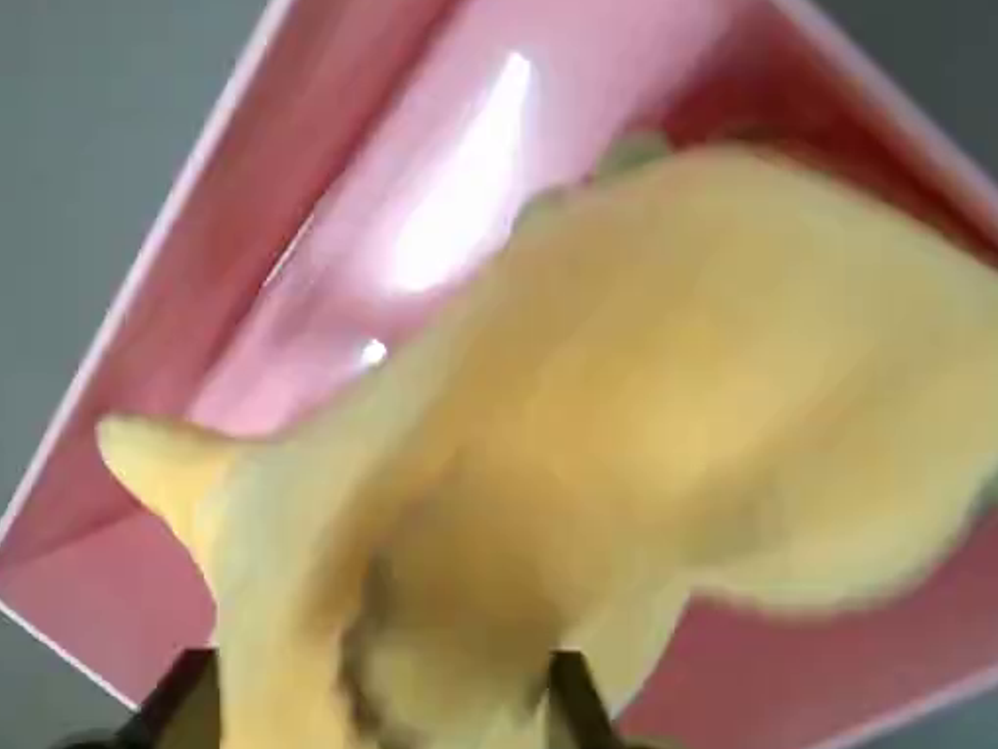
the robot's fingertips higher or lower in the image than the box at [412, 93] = Lower.
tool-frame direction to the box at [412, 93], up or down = Up.
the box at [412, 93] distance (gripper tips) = 20 centimeters.
